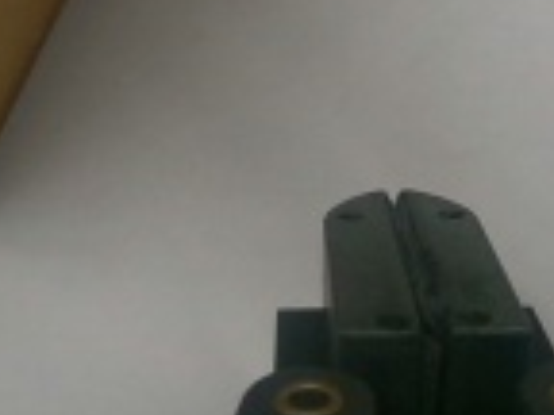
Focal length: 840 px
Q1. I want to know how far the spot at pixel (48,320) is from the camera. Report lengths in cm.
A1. approximately 16.2 cm

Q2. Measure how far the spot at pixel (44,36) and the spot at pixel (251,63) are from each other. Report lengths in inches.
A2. approximately 1.9 in

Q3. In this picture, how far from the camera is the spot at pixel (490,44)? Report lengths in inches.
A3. approximately 7.0 in

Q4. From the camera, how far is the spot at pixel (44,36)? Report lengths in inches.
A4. approximately 7.5 in

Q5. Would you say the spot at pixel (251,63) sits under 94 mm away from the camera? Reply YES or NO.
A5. NO

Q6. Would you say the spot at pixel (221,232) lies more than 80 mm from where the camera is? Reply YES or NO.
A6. YES

